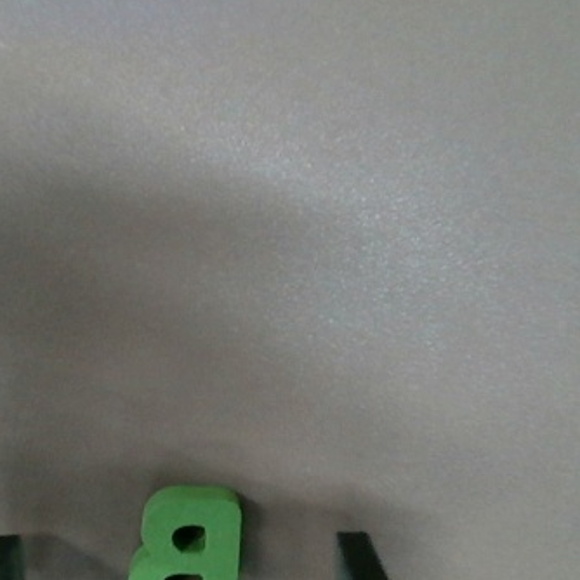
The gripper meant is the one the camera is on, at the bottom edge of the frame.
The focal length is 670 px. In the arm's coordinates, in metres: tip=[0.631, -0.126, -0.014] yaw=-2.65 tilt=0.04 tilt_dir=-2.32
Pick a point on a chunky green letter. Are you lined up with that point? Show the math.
Chunky green letter: at (183, 577)
Where the gripper would land: (180, 556)
Error right in the picture ~ 0.001 m
Error up in the picture ~ 0.000 m
Picture right, in the arm's axes = (cos(yaw), sin(yaw)) = (cos(-2.65), sin(-2.65)) = (-0.882, -0.472)
Picture up, in the arm's axes = (-sin(yaw), cos(yaw)) = (0.472, -0.882)
Move = error right * picture right + error up * picture up = 0.001 * (-0.882, -0.472) + 0.000 * (0.472, -0.882) = (-0.001, 0.000) m
Target = tip + move = (0.631, -0.126) + (-0.001, 0.000) = (0.630, -0.126) m
Distance to move = sqrt((-0.001)**2 + 0.000**2) = 0.001 m
Lined up (within 0.02 m)? 0.001 < 0.02, so yes
